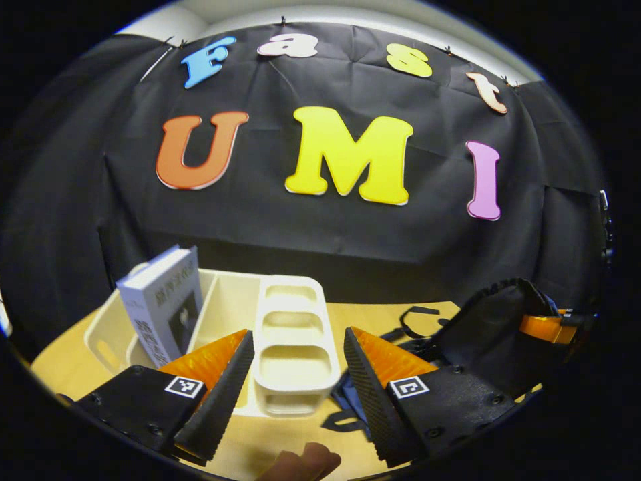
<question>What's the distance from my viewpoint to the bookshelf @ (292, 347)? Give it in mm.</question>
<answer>234 mm.</answer>
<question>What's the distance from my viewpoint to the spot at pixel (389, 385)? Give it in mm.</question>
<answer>65 mm.</answer>
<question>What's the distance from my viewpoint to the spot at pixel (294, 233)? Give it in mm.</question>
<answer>551 mm.</answer>
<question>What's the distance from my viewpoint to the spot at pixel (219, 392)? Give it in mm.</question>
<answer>61 mm.</answer>
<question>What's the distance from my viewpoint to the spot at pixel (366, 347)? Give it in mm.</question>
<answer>114 mm.</answer>
